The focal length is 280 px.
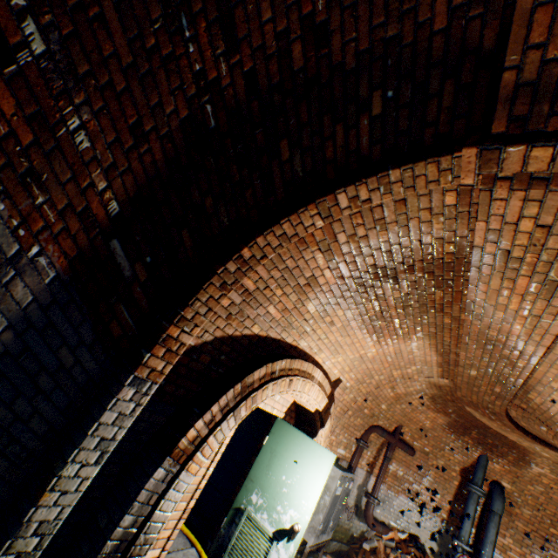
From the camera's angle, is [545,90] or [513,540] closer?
[545,90]

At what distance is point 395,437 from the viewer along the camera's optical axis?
7473mm

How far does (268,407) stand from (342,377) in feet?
5.25

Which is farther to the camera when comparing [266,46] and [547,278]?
[547,278]

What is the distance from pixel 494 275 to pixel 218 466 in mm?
5085

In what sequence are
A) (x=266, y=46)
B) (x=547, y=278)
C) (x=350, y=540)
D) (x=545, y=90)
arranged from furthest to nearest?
(x=350, y=540) > (x=547, y=278) > (x=266, y=46) > (x=545, y=90)

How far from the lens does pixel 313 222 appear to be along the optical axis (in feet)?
7.93

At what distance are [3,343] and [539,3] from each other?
137 inches

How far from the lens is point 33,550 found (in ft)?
5.93

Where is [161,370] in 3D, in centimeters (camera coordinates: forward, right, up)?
(222, -93, -72)

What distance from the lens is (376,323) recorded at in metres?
4.07

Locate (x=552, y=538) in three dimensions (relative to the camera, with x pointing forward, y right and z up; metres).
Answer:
(6.86, 6.72, -6.38)

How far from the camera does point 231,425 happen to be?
113 inches

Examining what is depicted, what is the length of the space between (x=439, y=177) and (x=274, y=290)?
5.82ft

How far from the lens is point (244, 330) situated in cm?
304

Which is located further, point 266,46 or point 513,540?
point 513,540

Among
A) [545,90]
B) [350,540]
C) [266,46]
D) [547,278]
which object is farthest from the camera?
[350,540]

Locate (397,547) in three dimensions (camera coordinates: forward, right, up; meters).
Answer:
(6.99, 2.96, -6.72)

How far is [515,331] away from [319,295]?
222 centimetres

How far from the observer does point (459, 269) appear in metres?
2.91

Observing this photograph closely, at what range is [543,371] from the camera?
12.1ft

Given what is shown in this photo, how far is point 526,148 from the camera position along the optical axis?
5.52ft

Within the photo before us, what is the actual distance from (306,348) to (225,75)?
321 cm
